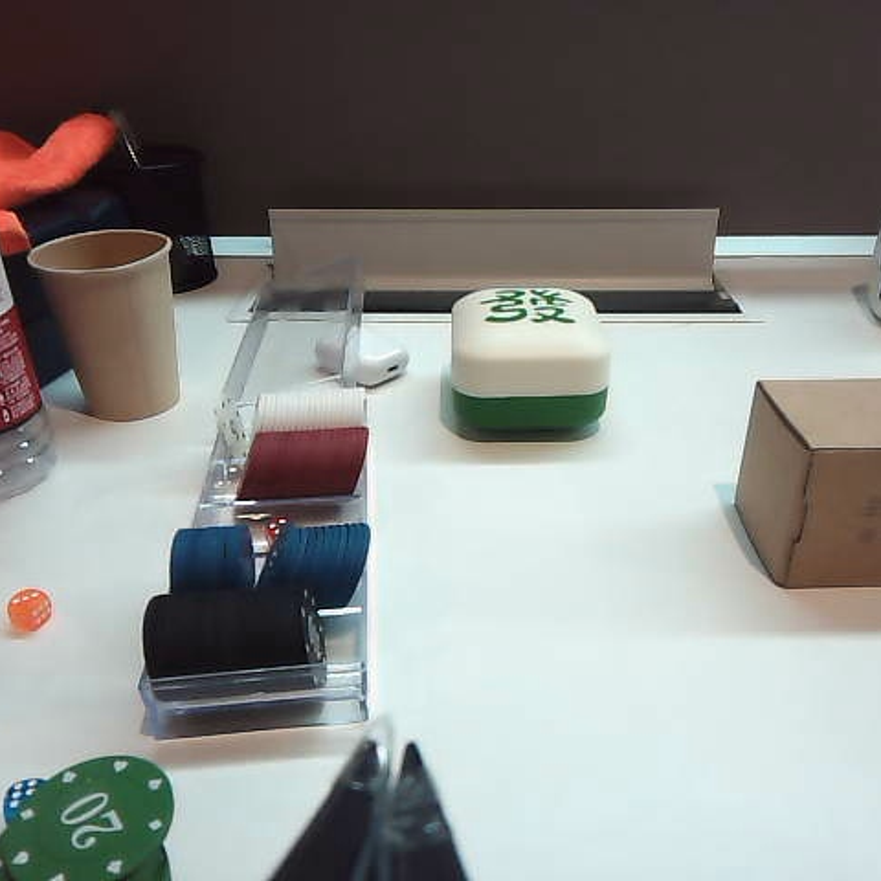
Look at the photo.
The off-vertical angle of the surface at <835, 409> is 90 degrees.
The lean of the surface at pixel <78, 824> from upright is 88 degrees.
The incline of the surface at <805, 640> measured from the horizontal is 0 degrees.
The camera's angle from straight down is 60 degrees.
